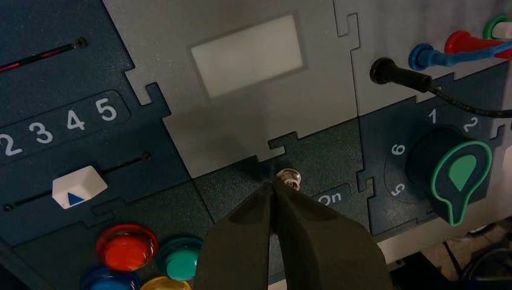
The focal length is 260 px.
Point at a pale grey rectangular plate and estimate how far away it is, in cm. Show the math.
Location: (247, 54)
Edge pixels: (199, 73), (298, 40)
Apparent size = √((298 - 199)² + (73 - 40)²) = 104 px
Real size ≈ 4.9 cm
Distance = focal length × real size / apparent size = 260 × 4.9 / 104 = 12.2 cm
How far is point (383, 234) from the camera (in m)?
0.195
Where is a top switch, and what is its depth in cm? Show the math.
Location: (289, 176)
Edge pixels: (279, 171), (300, 182)
Apparent size = √((300 - 279)² + (182 - 171)²) = 24 px
Real size ≈ 1.5 cm
Distance = focal length × real size / apparent size = 260 × 1.5 / 24 = 16.2 cm
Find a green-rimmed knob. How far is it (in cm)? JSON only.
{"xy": [459, 175], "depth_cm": 15.5}
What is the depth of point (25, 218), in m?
0.129
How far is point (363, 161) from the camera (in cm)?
16.2
